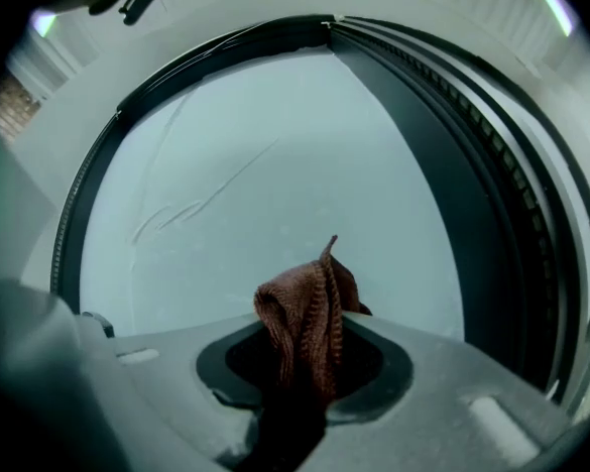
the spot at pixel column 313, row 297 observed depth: 8.4 centimeters
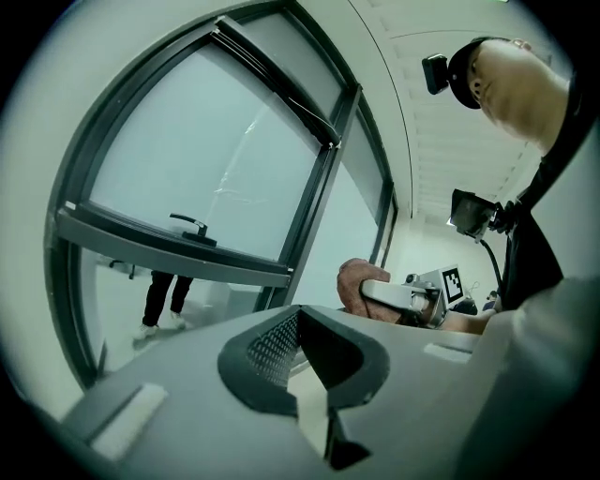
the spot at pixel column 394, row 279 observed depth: 270.7 centimeters
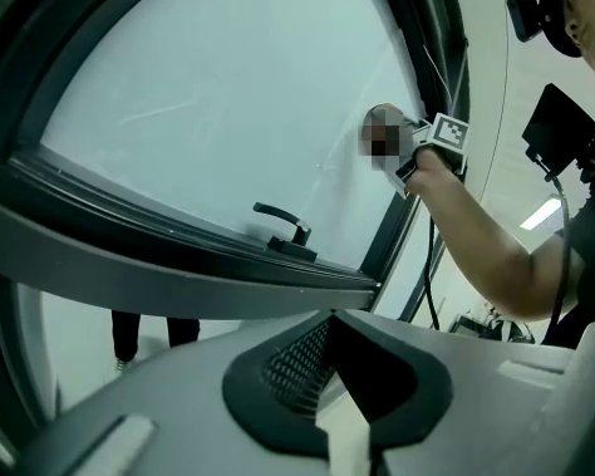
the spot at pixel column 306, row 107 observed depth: 29.8 centimeters
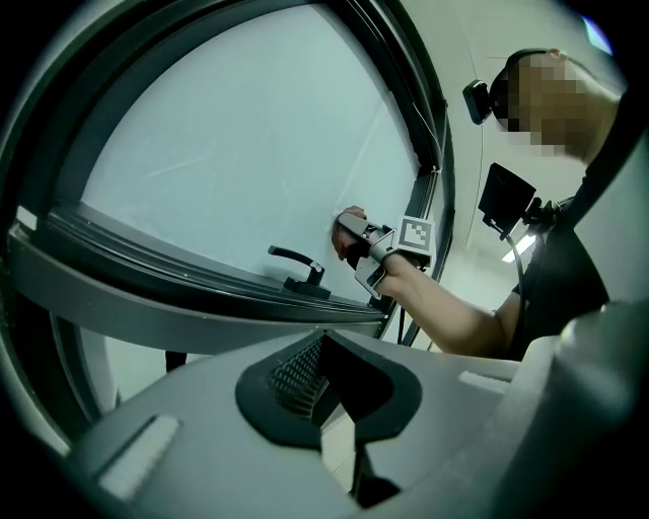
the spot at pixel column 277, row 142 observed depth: 21.7 centimeters
